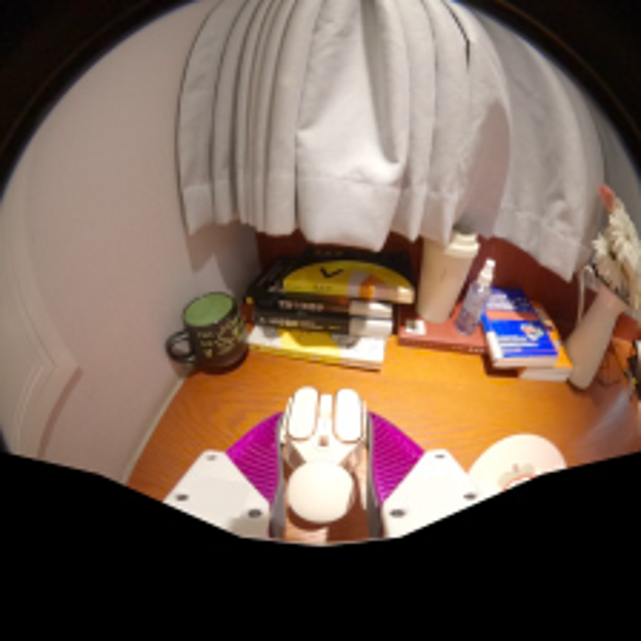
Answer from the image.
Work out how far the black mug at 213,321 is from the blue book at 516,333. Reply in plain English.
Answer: Estimated: 482 millimeters.
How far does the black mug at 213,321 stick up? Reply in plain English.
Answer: It's 98 millimeters tall.
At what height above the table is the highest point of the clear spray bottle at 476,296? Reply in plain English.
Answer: Its top is 154 millimeters up.
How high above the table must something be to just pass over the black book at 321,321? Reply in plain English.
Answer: Its top is 57 millimeters up.
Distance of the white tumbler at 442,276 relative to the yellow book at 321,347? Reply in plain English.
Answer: Around 214 millimeters.
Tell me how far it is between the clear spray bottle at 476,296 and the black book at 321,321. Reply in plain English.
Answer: Looks like 247 millimeters.
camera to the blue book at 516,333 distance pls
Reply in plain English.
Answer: Around 335 millimeters.
